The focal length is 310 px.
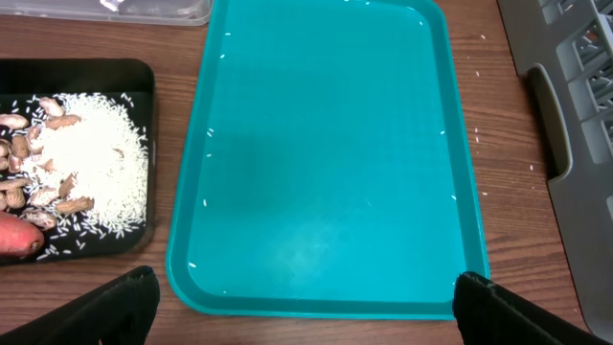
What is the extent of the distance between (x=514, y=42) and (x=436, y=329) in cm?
40.0

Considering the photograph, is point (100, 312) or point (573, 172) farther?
point (573, 172)

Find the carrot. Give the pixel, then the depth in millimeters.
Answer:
(19, 235), 246 millimeters

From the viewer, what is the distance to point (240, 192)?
30.7 centimetres

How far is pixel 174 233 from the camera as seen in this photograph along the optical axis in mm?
271

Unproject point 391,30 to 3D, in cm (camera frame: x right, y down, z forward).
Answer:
(11.2, -19.2, 41.5)

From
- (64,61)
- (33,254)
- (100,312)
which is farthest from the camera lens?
(64,61)

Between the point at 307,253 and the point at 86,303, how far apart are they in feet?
0.78

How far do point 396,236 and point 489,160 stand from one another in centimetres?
15.9

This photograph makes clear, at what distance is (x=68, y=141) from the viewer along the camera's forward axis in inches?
11.56

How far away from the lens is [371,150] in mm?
345

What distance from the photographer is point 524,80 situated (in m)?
0.42

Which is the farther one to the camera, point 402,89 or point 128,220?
point 402,89

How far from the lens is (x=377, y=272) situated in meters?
0.30

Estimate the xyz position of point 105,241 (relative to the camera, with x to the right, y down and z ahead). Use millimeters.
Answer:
(-178, 60, 273)

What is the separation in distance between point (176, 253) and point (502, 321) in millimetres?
254

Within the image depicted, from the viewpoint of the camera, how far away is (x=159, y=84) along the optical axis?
339mm

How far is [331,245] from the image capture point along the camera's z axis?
0.30 metres
